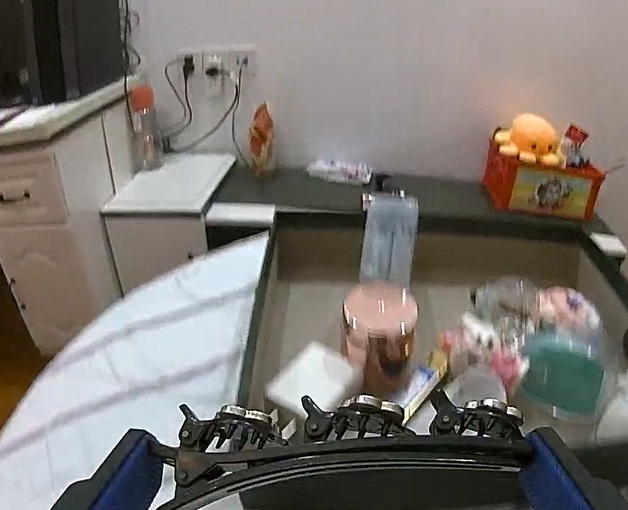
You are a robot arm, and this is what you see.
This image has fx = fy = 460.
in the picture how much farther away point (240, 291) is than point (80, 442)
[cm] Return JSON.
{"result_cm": 13.7}
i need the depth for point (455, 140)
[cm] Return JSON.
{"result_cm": 137.2}
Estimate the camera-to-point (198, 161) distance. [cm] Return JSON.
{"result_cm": 139.4}
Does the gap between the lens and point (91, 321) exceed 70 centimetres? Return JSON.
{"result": true}
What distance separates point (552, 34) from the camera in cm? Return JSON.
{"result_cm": 115.2}
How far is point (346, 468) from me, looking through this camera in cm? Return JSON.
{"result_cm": 9.5}
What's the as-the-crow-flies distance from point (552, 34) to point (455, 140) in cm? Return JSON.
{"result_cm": 48.4}
